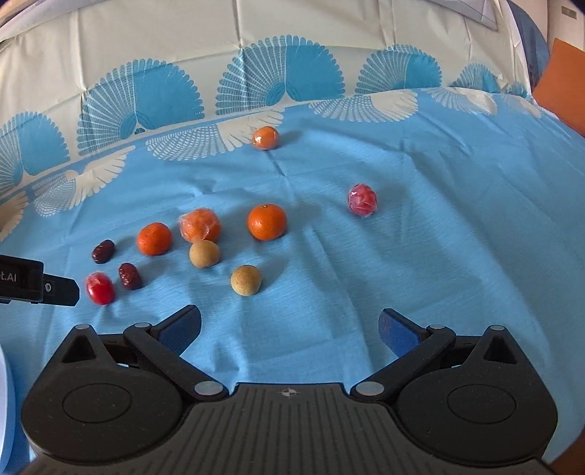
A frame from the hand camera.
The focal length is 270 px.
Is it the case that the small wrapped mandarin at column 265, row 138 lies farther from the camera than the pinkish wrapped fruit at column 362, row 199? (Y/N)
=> Y
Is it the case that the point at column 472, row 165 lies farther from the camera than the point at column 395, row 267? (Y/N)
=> Y
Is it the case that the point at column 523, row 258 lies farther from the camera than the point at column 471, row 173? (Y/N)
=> N
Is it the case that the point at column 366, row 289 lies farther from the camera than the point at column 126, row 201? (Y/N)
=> N
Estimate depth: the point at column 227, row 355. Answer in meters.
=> 0.184 meters
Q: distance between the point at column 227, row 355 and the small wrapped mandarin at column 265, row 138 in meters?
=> 0.298 meters
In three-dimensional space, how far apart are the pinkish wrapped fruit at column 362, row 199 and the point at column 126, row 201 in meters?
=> 0.315 meters
